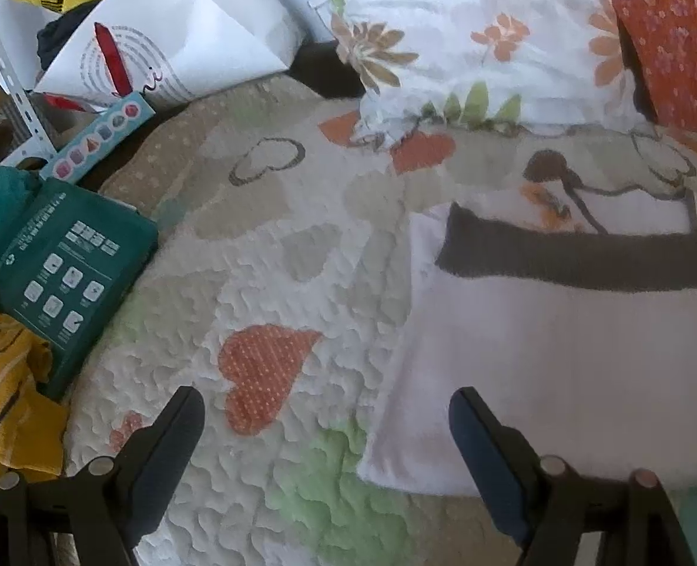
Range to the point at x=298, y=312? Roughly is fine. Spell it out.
twenty-nine centimetres
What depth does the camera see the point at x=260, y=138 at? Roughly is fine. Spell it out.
fifty-one centimetres
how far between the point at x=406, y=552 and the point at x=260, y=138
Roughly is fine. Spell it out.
fifty-three centimetres
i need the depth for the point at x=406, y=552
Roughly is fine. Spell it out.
sixteen centimetres
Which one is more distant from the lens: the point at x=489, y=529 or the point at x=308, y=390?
the point at x=308, y=390
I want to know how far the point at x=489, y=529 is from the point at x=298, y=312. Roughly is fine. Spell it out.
twenty-one centimetres
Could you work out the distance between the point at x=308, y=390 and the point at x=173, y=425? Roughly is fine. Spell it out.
sixteen centimetres
